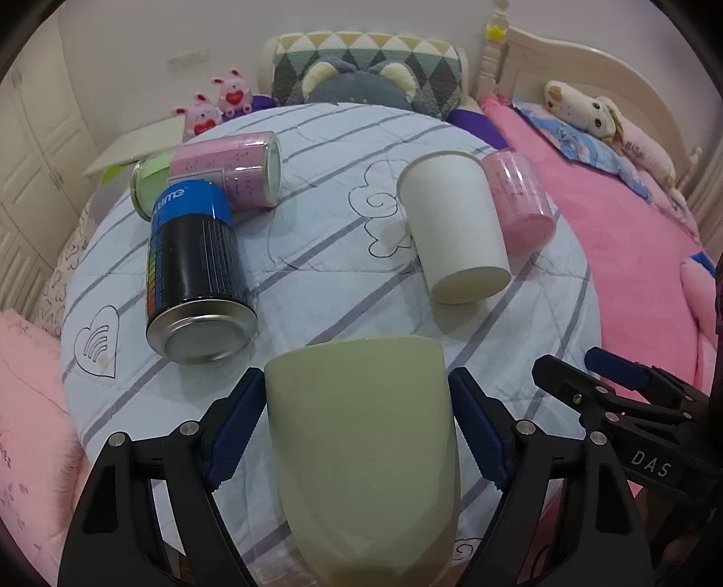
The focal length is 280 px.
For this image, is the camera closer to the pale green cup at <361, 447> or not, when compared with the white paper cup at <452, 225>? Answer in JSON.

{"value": true}

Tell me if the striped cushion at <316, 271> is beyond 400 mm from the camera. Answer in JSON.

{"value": false}

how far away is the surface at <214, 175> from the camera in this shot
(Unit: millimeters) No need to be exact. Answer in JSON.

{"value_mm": 175}

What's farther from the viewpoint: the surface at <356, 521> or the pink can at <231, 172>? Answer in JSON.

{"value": "pink can at <231, 172>"}

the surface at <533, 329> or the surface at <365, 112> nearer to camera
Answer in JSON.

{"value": "surface at <533, 329>"}

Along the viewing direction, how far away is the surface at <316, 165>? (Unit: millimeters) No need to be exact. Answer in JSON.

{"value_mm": 258}

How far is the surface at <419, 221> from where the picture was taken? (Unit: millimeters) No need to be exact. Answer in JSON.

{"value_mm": 166}

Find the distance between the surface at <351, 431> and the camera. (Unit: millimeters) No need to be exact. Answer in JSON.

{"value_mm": 76}

